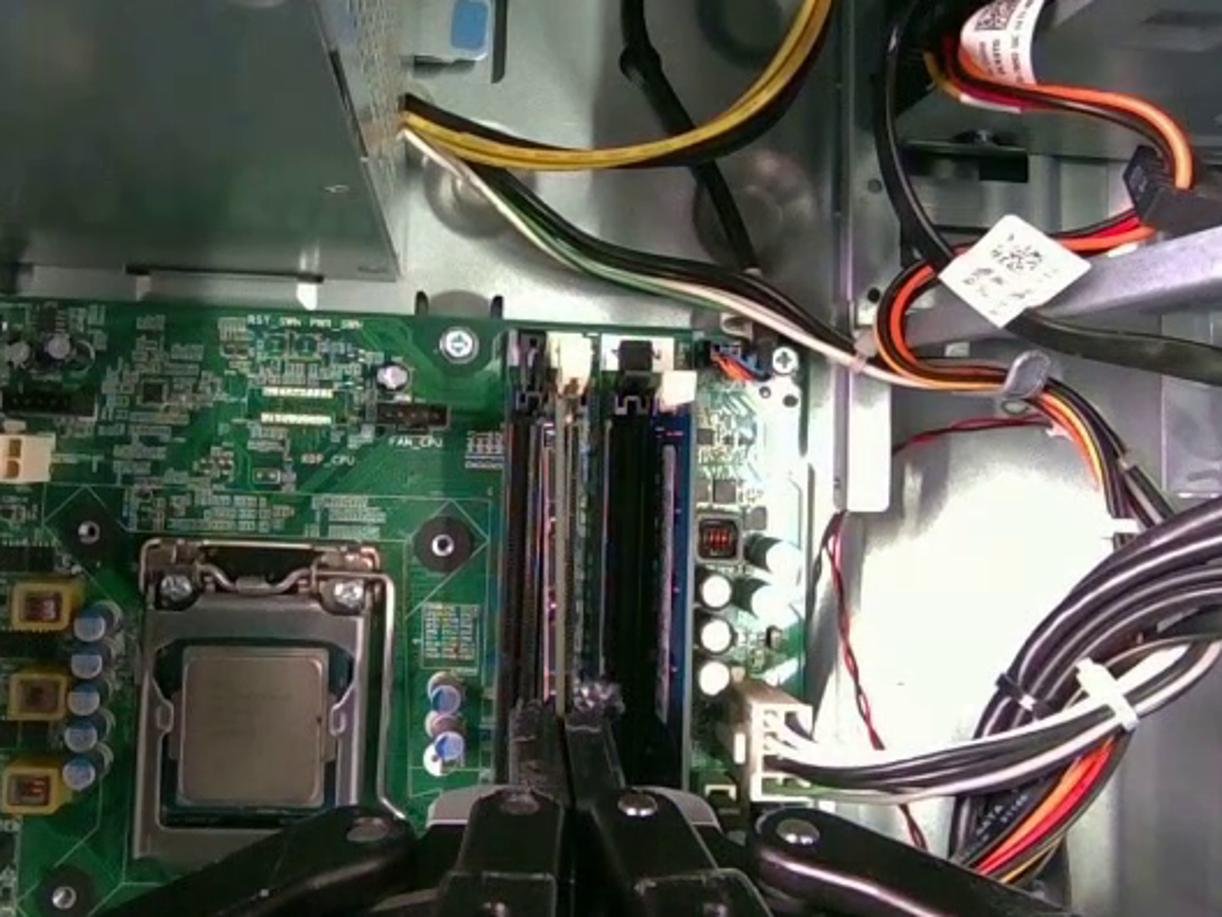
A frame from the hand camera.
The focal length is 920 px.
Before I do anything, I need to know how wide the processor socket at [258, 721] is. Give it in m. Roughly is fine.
0.03 m
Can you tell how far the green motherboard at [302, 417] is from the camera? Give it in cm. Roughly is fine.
The depth is 20 cm.
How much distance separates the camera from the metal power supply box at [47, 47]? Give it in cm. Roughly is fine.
Close to 9 cm.
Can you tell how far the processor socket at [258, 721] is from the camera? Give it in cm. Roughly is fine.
That's 19 cm.
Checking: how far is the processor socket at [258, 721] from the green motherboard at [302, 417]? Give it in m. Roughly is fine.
0.06 m or so.
